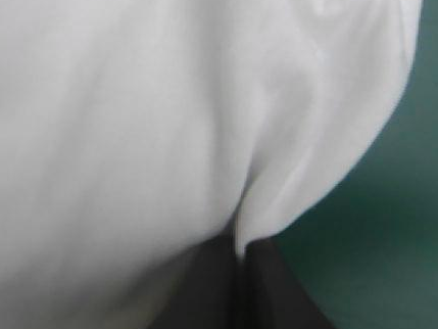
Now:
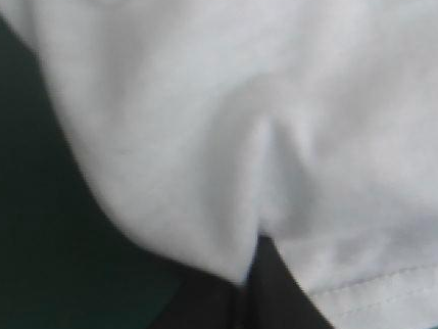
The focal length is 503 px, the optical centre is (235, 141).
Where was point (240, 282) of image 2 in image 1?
on the gripper
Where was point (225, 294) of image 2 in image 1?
on the gripper
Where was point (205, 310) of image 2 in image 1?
on the gripper
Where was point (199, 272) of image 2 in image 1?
on the gripper
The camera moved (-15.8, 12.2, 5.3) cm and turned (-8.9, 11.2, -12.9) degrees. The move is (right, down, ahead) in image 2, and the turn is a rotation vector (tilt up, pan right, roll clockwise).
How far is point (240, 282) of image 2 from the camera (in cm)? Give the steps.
Match in image 1: it moves with the camera, so can't triangulate
Estimated depth: about 10.3 cm
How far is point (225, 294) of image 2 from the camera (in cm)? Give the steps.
Match in image 1: it moves with the camera, so can't triangulate
Estimated depth: about 9.1 cm
